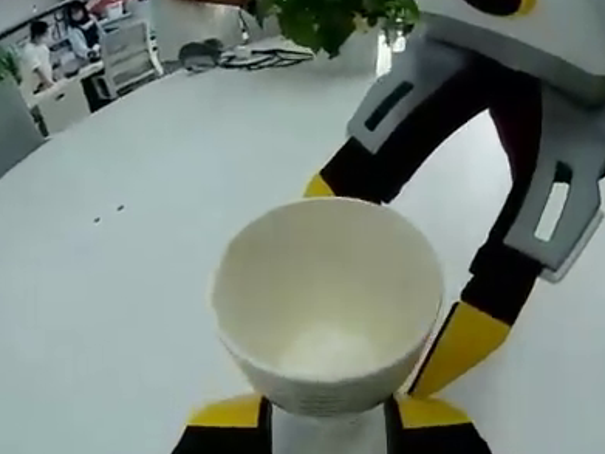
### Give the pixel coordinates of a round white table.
(87, 275)

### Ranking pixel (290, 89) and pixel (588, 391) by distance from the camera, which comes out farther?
pixel (290, 89)

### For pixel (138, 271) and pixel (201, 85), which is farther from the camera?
pixel (201, 85)

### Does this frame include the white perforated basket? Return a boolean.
false

